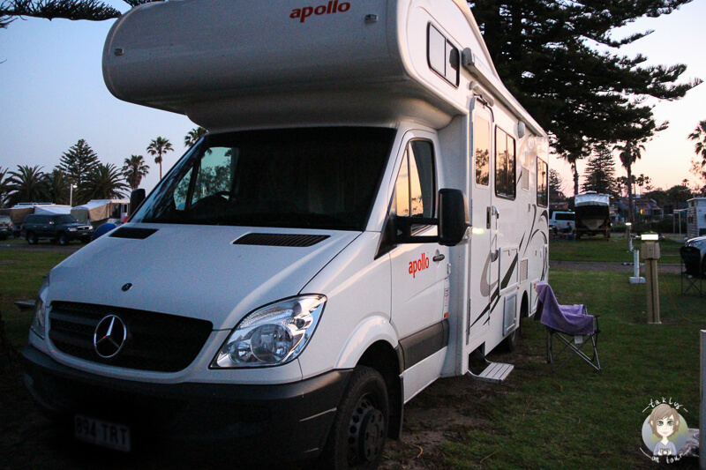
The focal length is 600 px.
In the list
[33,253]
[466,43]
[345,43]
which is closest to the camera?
[345,43]

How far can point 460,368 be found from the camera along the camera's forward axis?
190 inches

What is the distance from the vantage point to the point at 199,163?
4512mm

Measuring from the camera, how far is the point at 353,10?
3666mm

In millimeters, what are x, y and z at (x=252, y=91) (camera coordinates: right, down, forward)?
(-681, -978, 4074)

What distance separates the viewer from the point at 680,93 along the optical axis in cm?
2100

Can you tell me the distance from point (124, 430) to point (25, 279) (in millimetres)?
13400

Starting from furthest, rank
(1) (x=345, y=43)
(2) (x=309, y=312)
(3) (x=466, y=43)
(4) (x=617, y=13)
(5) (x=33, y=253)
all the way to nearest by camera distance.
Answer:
(5) (x=33, y=253) → (4) (x=617, y=13) → (3) (x=466, y=43) → (1) (x=345, y=43) → (2) (x=309, y=312)

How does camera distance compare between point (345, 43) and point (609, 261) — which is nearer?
point (345, 43)

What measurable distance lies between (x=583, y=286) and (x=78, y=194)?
71.6 meters

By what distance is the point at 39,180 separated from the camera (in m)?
70.3

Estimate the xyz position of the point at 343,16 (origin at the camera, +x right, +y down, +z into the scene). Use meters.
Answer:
(-0.06, -1.35, 3.70)

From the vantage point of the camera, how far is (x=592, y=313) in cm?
1030

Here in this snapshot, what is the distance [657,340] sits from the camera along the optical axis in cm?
808

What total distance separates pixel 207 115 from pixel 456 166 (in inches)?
78.2

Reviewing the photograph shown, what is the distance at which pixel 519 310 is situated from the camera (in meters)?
7.39

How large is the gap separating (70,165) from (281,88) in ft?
276

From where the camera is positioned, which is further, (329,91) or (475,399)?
(475,399)

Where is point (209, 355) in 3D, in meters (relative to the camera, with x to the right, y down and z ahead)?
(-0.67, 0.57, 2.81)

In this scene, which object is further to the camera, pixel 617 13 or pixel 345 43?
pixel 617 13

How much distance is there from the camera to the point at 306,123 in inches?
168

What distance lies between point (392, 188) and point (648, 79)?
20089mm

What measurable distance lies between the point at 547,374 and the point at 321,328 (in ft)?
13.8
